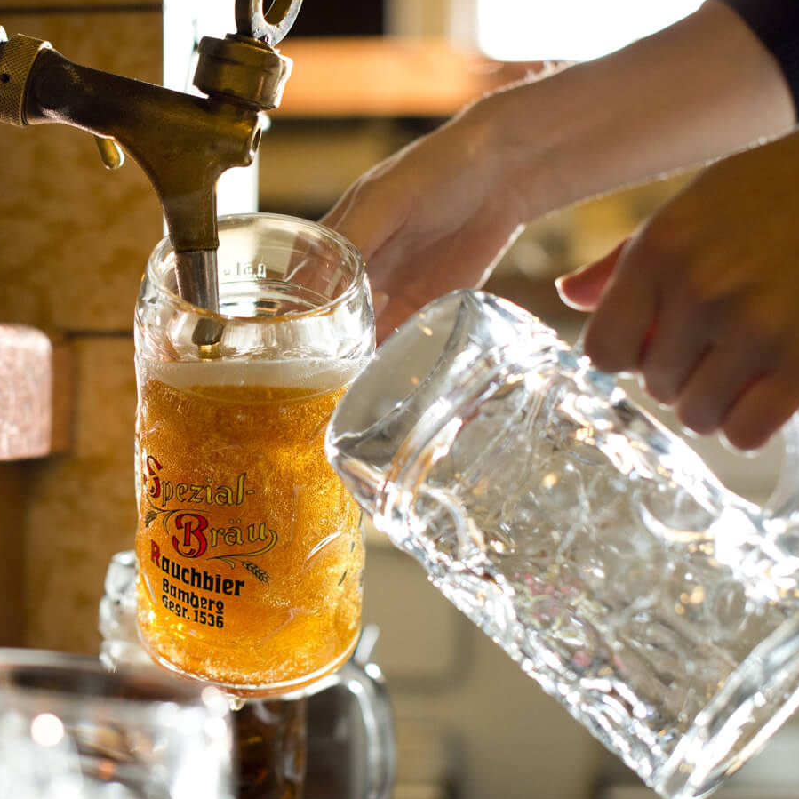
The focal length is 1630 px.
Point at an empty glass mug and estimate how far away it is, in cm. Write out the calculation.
Pixel: (595, 540)
Edge pixels: (379, 353), (792, 708)
Apparent size = √((792 - 379)² + (708 - 353)²) = 545 px
True size ≈ 17.5 cm
Depth = focal length · true size / apparent size = 1630 · 17.5 / 545 = 52.3 cm
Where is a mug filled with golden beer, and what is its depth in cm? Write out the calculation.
Pixel: (251, 459)
Edge pixels: (242, 694), (260, 214)
Apparent size = √((260 - 242)² + (694 - 214)²) = 480 px
True size ≈ 16.1 cm
Depth = focal length · true size / apparent size = 1630 · 16.1 / 480 = 54.7 cm
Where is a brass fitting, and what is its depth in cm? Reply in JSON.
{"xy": [131, 106], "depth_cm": 55.0}
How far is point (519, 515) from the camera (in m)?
0.53
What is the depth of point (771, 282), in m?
0.48
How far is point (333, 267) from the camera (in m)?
0.61
